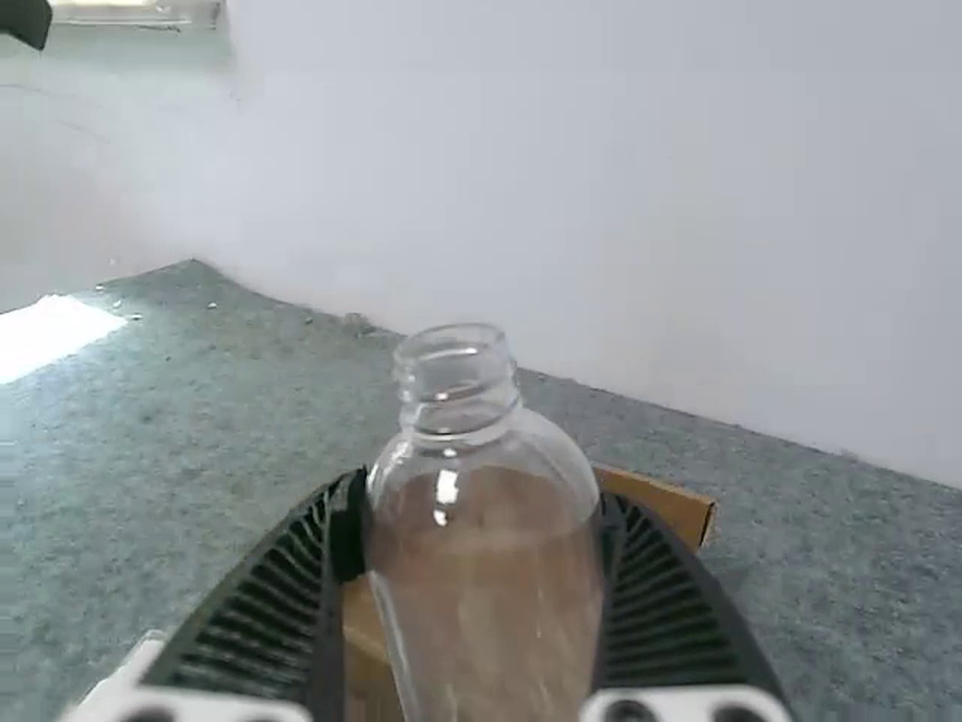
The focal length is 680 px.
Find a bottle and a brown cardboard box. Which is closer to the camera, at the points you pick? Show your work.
Bottle: at (486, 563), depth ≈ 11.0 cm
Brown cardboard box: at (686, 512), depth ≈ 31.6 cm
Compare the depths: 11.0 < 31.6
Closer: bottle
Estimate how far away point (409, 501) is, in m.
0.115
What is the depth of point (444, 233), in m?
0.541
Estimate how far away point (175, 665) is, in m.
0.079
